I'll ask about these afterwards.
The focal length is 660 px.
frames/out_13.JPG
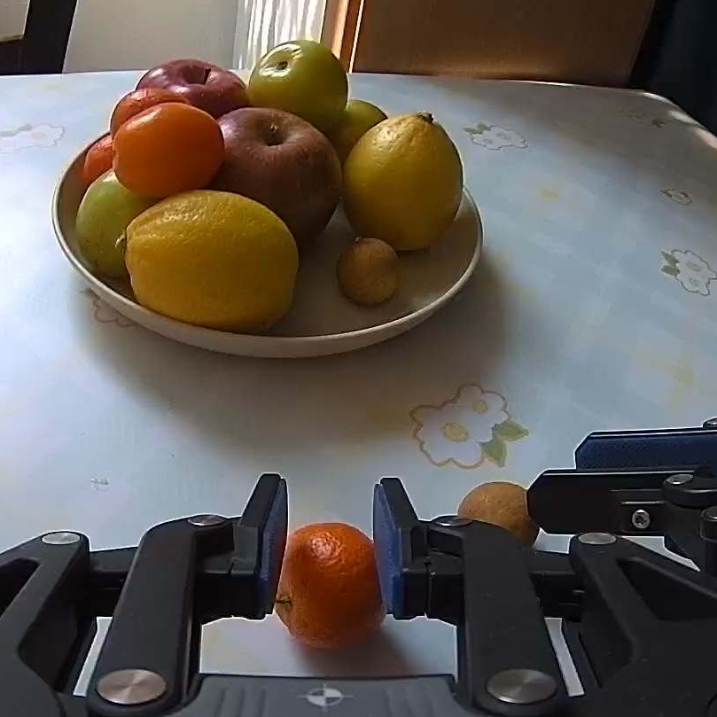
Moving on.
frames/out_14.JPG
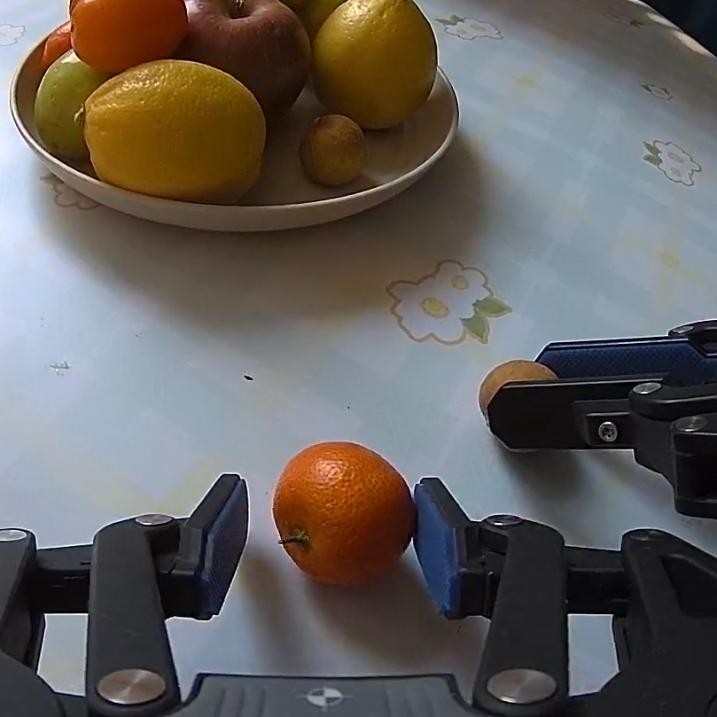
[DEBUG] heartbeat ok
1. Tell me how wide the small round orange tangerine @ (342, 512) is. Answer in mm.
34 mm
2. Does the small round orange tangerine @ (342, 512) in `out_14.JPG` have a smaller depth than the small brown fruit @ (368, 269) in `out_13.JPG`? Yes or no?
yes
